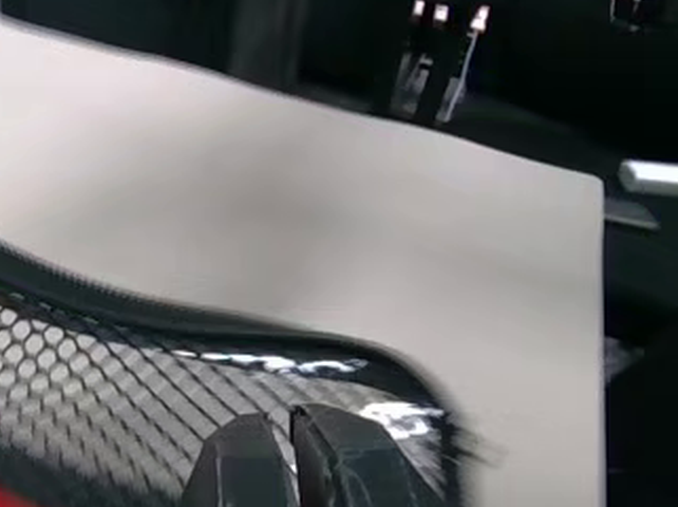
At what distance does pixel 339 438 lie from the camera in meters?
0.08

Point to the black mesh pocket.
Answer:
(123, 393)

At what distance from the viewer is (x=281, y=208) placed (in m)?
0.38

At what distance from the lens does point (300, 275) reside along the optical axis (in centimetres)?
33.7

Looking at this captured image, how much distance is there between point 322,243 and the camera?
36.4cm
